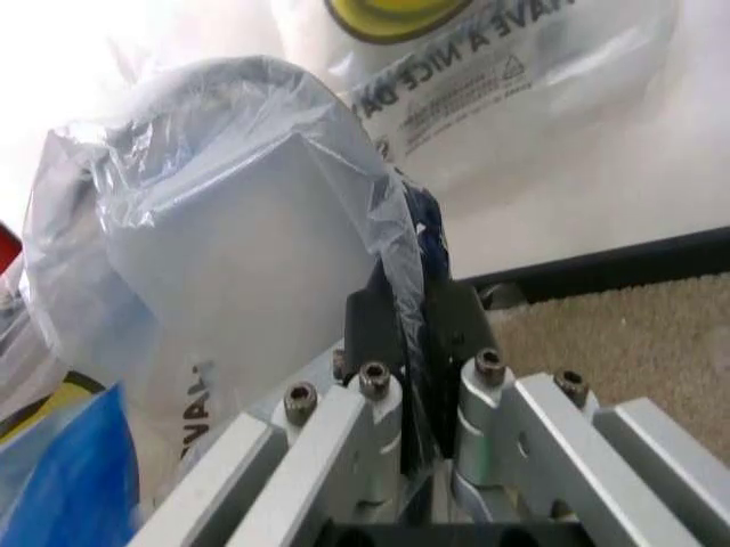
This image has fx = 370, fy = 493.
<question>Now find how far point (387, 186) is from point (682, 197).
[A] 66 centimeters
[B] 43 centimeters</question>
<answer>[B] 43 centimeters</answer>
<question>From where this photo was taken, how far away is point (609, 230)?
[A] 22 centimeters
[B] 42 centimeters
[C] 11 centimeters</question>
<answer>[B] 42 centimeters</answer>
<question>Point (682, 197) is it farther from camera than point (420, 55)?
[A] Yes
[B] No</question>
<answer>[A] Yes</answer>
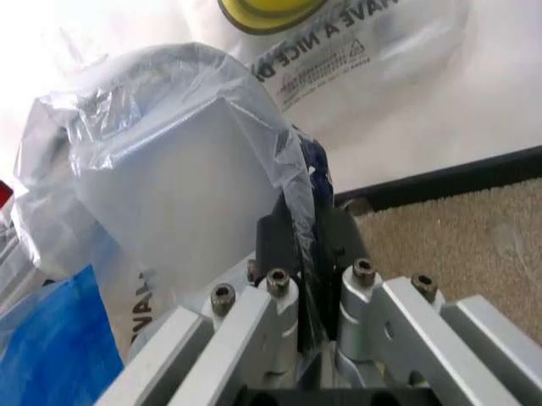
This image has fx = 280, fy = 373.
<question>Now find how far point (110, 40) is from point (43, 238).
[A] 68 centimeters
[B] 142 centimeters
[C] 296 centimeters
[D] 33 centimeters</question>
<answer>[D] 33 centimeters</answer>
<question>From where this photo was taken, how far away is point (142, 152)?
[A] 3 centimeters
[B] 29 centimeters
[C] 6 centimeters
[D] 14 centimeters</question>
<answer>[D] 14 centimeters</answer>
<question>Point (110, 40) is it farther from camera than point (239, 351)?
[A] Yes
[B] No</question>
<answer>[A] Yes</answer>
